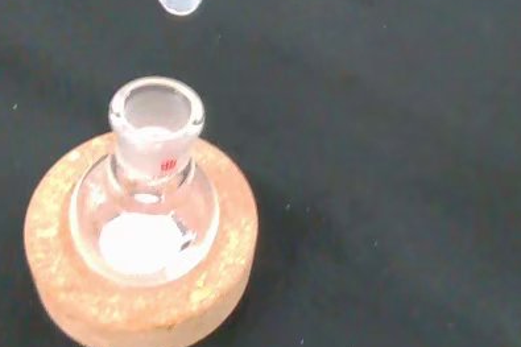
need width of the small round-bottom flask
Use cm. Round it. 4 cm
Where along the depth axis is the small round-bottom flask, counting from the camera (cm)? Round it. 26 cm
